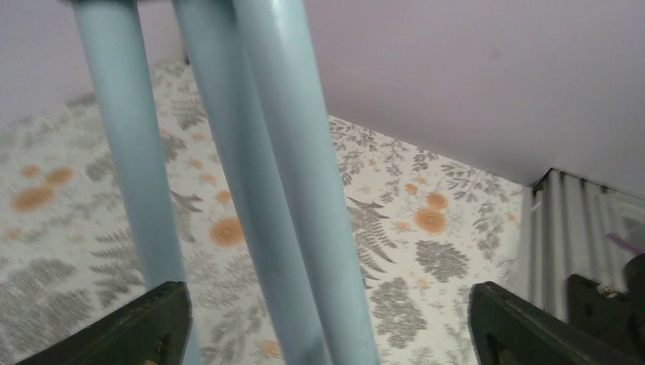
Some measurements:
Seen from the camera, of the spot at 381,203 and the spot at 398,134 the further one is the spot at 398,134.
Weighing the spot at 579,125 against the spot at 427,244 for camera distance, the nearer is the spot at 427,244.
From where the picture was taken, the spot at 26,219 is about 0.37 meters away.
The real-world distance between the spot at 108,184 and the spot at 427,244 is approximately 0.40 meters.
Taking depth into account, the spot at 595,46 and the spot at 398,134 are 0.29 meters apart.
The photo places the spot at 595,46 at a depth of 0.41 meters.
